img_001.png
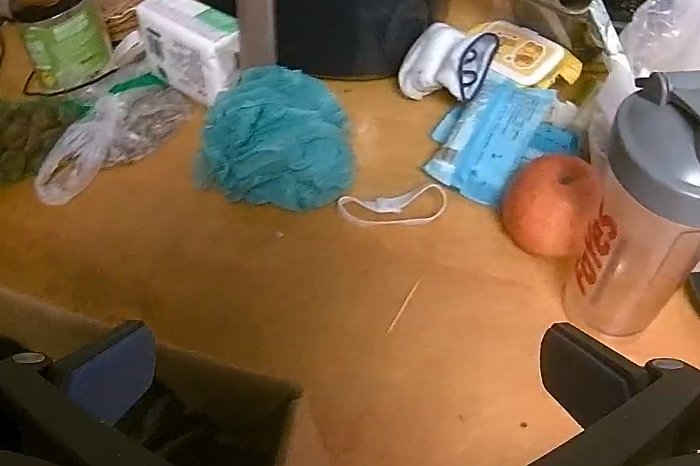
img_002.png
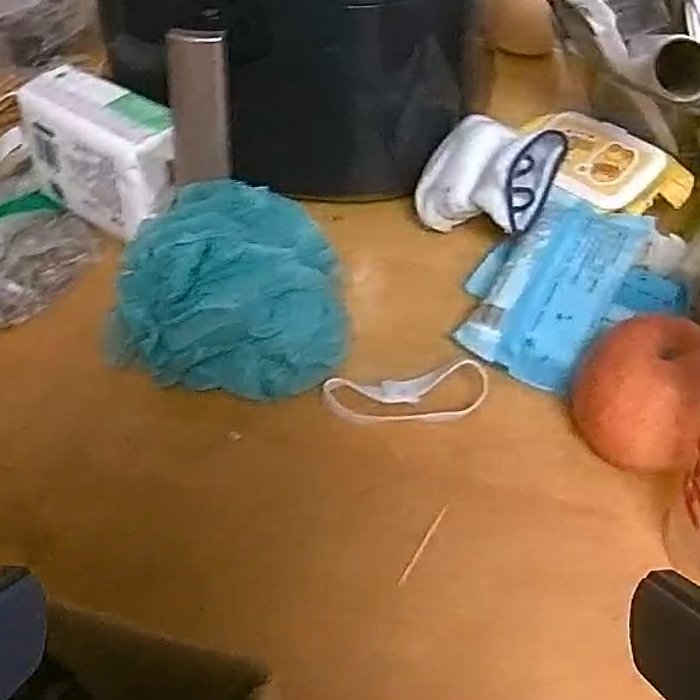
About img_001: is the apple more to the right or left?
right

